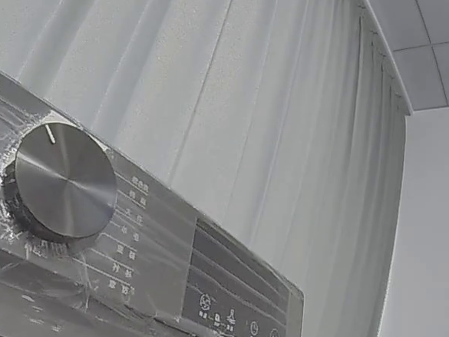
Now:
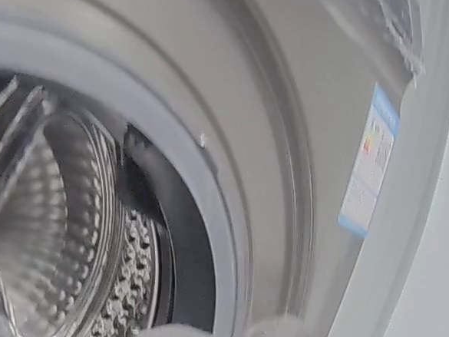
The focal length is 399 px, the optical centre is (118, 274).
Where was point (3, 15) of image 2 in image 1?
out of view
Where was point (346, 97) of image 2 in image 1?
out of view
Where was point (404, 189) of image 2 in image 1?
out of view
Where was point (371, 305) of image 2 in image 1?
out of view
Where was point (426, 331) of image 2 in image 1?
out of view
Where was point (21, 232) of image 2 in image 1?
out of view
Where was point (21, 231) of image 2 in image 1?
out of view
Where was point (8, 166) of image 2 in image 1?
out of view
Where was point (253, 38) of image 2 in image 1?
out of view
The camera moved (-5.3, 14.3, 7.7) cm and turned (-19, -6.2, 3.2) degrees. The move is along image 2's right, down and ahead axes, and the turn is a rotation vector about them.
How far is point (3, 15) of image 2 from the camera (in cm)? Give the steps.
In image 1: out of view, so can't triangulate
Estimated depth ≈ 12.3 cm
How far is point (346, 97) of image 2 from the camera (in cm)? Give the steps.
In image 1: out of view, so can't triangulate
Estimated depth ≈ 23.0 cm
